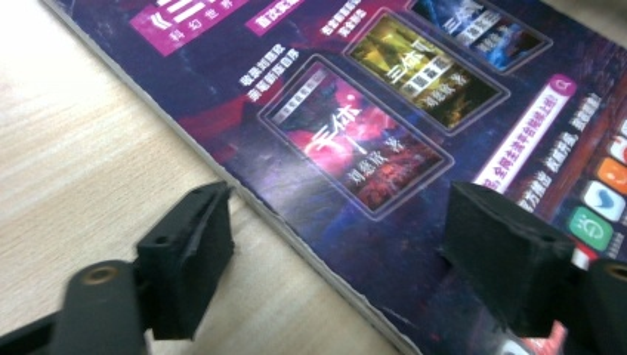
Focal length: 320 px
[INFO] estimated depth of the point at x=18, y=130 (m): 0.11
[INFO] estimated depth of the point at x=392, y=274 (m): 0.09
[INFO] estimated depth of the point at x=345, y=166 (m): 0.10
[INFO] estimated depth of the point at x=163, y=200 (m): 0.11
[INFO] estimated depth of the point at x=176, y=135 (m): 0.12
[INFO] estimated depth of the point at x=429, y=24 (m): 0.14
